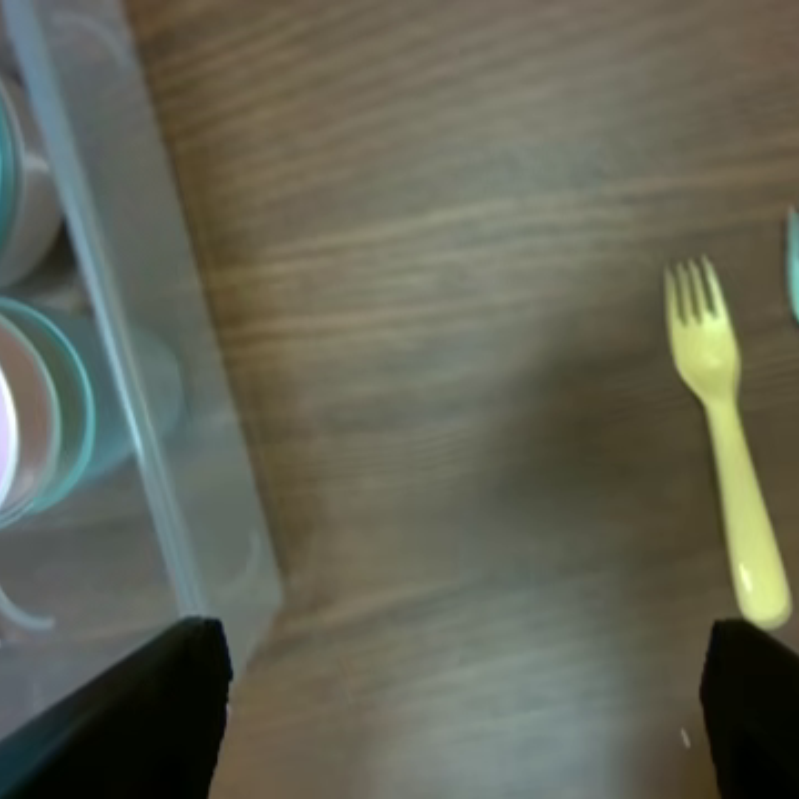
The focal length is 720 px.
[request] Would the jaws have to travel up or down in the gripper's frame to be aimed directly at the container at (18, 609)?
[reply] down
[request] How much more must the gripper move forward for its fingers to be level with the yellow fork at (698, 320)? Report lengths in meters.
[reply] 0.216 m
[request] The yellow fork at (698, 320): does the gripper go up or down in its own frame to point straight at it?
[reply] down
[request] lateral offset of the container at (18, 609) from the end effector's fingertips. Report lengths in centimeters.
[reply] left by 22.2 cm
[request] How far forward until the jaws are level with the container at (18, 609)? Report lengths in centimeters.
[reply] 21.2 cm
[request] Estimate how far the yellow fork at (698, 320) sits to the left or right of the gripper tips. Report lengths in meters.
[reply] right by 0.101 m
